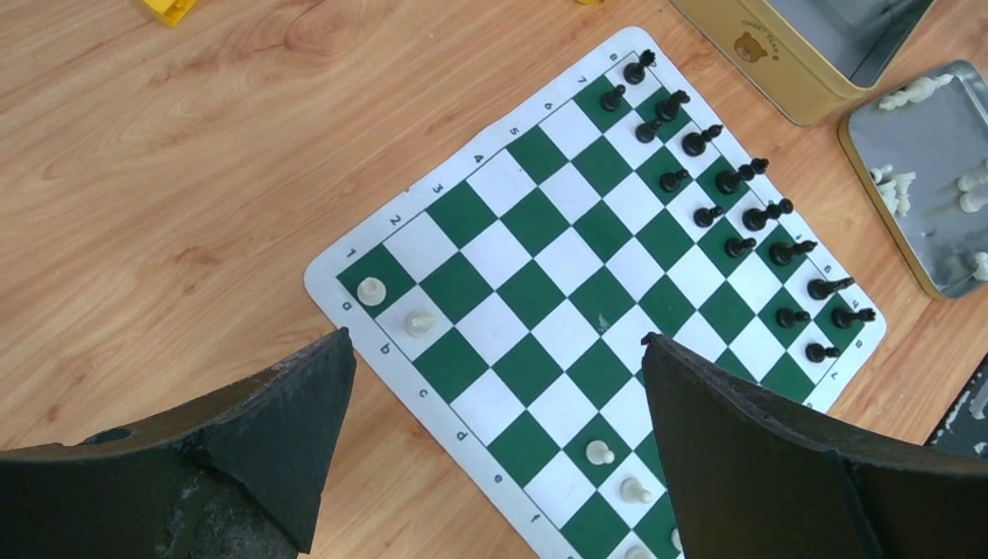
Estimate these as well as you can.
Q: From fingertips to the green-and-white board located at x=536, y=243, what's the distance? Report lengths in centimetres. Just the number.
A: 21.9
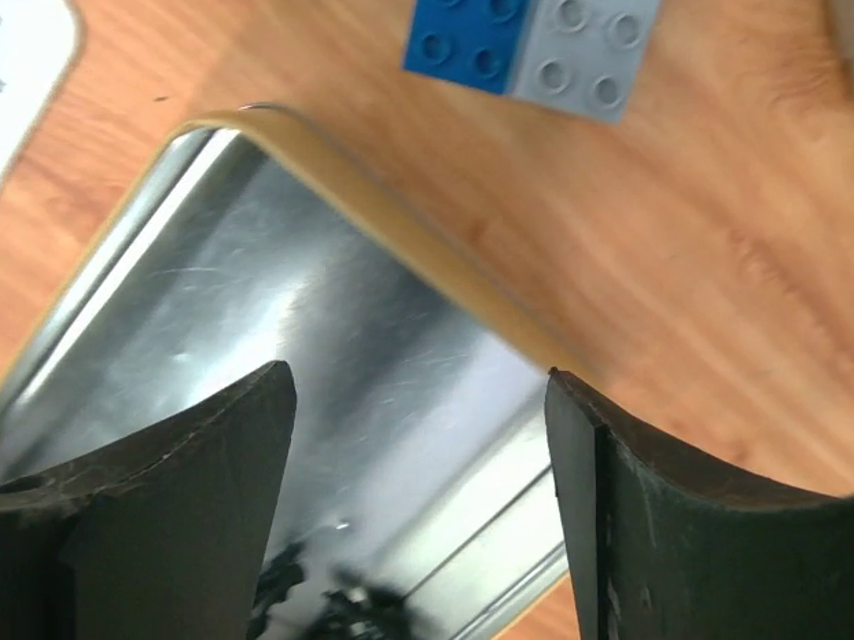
Q: From fingertips to the blue-grey block, what's the distance? Report lengths in centimetres. Just the number.
A: 10.7
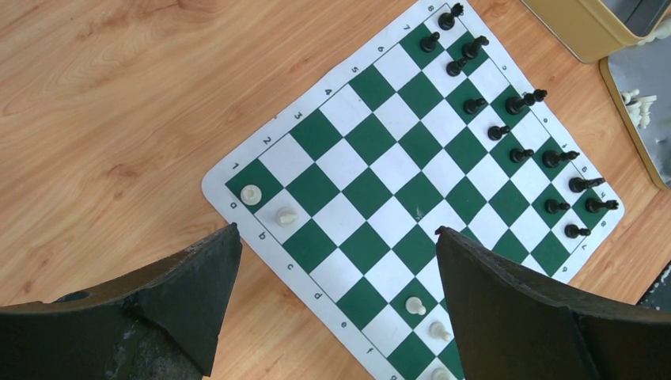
Q: From fingertips to the board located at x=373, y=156, what's the distance? Report lengths in centimetres. Just the number.
A: 19.4
